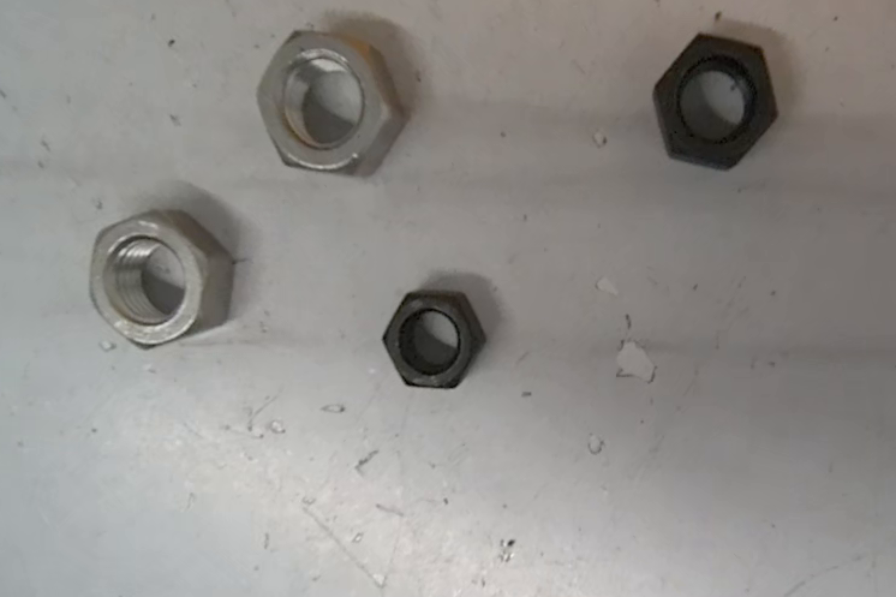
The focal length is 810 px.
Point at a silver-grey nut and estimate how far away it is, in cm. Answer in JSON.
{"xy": [328, 94], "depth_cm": 15.8}
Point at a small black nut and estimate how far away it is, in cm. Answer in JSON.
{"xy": [432, 339], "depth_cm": 16.8}
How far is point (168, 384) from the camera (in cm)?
17.5
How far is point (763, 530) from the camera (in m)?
0.172
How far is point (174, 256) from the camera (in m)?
0.168
